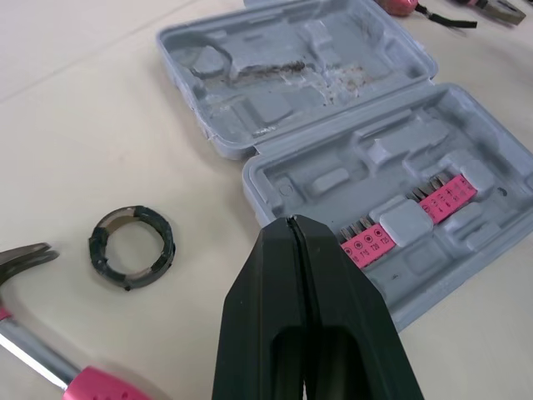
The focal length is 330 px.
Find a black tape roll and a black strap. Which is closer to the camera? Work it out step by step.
Black tape roll: at (125, 216), depth ≈ 19.3 cm
Black strap: at (437, 18), depth ≈ 33.6 cm
Comparison: 19.3 < 33.6
Closer: black tape roll
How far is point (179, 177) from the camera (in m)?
0.217
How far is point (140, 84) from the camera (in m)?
0.251
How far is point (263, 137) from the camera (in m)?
0.210
